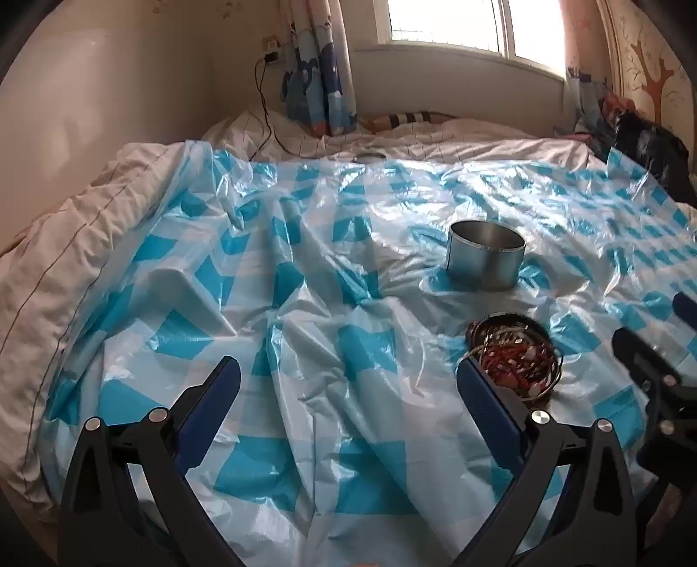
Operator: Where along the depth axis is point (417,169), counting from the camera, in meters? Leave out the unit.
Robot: 0.637
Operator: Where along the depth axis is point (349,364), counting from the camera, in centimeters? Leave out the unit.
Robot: 20.2
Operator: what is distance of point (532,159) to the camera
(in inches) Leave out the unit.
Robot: 25.5
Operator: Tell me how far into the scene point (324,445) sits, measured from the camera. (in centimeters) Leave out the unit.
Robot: 14.7
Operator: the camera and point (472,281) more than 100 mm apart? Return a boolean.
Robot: true
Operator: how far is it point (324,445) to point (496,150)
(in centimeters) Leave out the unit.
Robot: 90.3
